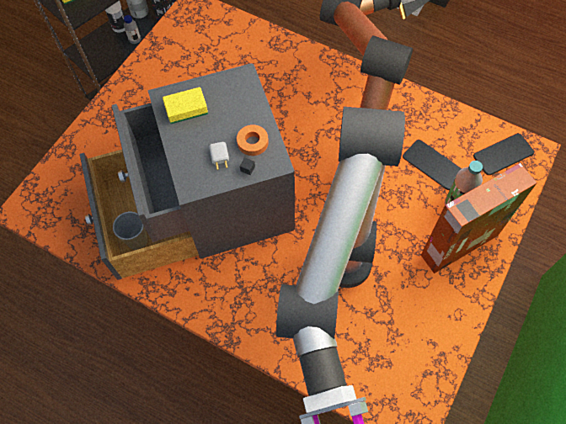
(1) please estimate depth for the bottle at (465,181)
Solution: 1.43 m.
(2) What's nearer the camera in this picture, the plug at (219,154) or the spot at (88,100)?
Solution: The plug at (219,154) is the nearer one.
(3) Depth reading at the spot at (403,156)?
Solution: 1.63 m or so.
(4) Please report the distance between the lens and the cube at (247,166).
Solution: About 1.26 m.
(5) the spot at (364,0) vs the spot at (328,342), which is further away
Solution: The spot at (364,0) sits farther back.
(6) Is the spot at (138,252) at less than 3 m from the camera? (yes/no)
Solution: Yes.
